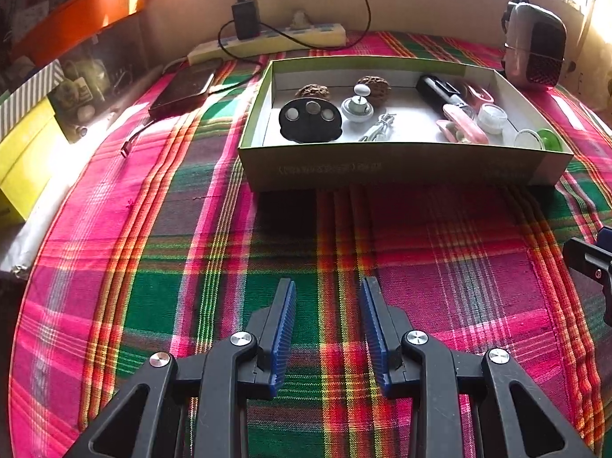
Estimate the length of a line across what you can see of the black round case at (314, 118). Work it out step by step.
Physical span ≈ 4.7 cm
Opposite edges: (278, 118), (342, 118)
Span in the image = 342 − 278 = 64 px
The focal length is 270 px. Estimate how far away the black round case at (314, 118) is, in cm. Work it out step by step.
Depth = focal length × physical span / span in the image = 270 × 4.7 / 64 = 19.8 cm
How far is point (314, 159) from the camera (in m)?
0.15
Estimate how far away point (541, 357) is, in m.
0.10
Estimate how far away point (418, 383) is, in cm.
6.4
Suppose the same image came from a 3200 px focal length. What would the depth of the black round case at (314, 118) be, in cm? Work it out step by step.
Depth = focal length × physical span / span in the image = 3200 × 4.7 / 64 = 235.0 cm
